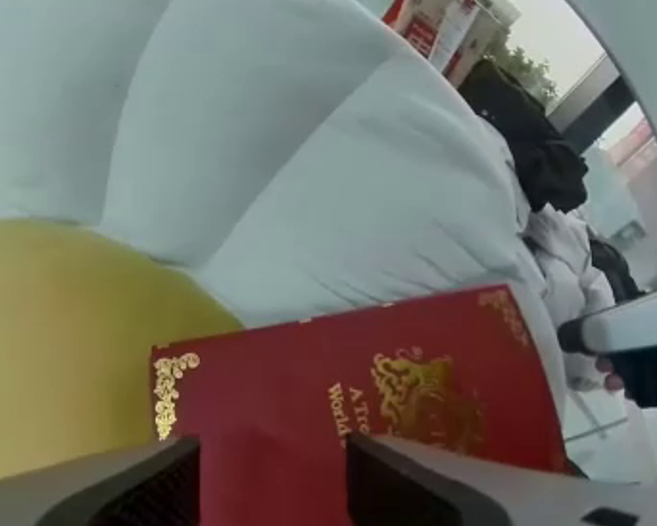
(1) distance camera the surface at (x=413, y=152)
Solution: about 27.2 centimeters
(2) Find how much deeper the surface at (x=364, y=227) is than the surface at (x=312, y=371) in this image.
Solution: about 10.6 centimeters
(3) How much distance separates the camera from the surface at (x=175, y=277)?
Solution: about 27.3 centimeters
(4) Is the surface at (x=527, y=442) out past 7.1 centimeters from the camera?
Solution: yep
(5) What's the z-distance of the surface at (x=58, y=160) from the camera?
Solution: about 20.6 centimeters
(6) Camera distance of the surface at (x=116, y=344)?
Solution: about 19.1 centimeters
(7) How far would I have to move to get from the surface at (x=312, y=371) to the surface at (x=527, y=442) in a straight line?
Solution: about 13.7 centimeters
